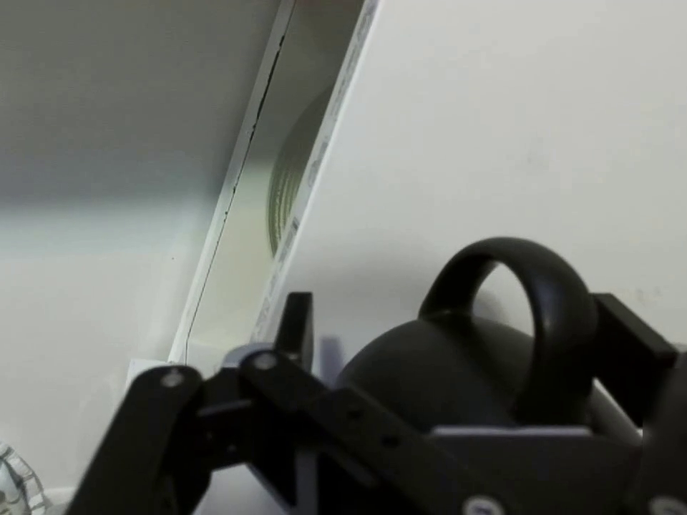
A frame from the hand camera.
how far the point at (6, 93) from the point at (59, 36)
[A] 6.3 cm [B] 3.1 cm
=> A
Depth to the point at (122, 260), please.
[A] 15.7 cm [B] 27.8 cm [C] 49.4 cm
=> C
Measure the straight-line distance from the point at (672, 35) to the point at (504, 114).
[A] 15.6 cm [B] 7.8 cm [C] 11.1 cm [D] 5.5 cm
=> B
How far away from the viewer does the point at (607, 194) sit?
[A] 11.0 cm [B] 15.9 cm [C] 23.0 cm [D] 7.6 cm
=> C
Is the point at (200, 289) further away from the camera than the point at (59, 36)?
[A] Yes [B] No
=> A
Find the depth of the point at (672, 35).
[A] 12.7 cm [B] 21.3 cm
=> B
